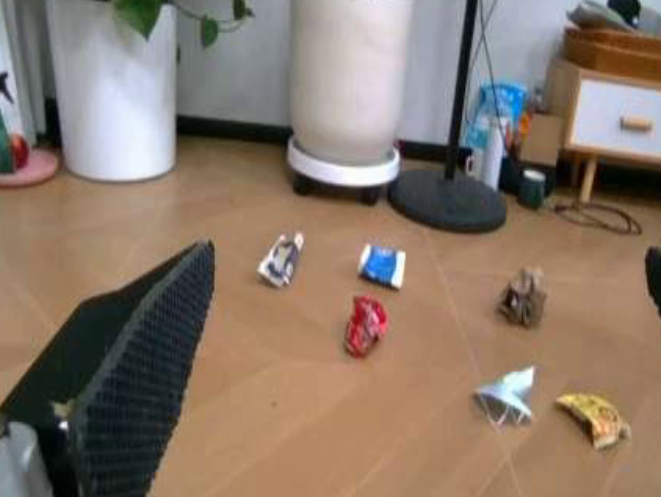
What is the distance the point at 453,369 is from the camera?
1028 mm

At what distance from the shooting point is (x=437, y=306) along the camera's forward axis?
1.22 meters

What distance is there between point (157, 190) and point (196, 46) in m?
0.61

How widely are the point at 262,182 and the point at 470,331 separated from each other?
902 mm

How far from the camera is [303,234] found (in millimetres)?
1473

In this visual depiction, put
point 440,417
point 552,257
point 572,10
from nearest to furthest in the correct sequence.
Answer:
point 440,417, point 552,257, point 572,10

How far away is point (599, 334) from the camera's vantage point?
3.844ft

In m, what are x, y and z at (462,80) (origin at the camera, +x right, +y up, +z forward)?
(0.441, 0.417, 1.634)

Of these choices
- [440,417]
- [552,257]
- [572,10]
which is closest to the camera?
[440,417]

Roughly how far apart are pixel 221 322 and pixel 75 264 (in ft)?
1.34

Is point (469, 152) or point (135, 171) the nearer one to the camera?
point (135, 171)

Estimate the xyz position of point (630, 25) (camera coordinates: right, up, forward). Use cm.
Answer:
(111.1, 61.8, 175.7)

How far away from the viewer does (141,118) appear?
163.0 centimetres

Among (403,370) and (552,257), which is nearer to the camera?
(403,370)

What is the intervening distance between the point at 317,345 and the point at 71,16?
1.06 m

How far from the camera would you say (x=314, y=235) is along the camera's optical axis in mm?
1481

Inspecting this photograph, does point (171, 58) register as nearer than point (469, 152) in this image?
Yes

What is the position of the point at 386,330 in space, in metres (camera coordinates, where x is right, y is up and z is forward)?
(0.127, -0.138, 1.128)

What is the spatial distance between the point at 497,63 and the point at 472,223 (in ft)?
2.49

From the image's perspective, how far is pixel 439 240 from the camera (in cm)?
152.6

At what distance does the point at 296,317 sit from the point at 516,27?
4.759 feet

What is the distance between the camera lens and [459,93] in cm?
164.5

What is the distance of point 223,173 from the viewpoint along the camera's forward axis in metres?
1.82
